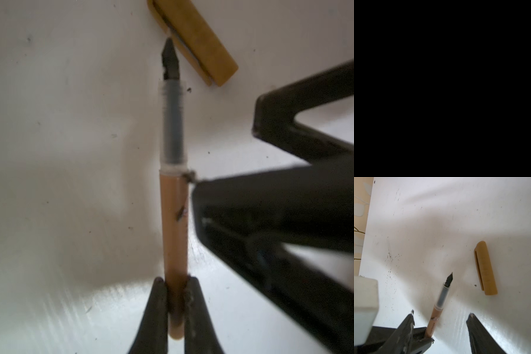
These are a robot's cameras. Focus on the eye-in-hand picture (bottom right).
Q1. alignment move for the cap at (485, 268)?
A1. Right: 52mm, up: 32mm

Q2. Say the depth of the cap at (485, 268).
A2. 112mm

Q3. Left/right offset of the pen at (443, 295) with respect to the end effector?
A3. Right: 5mm

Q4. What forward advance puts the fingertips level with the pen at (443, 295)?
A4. 31mm

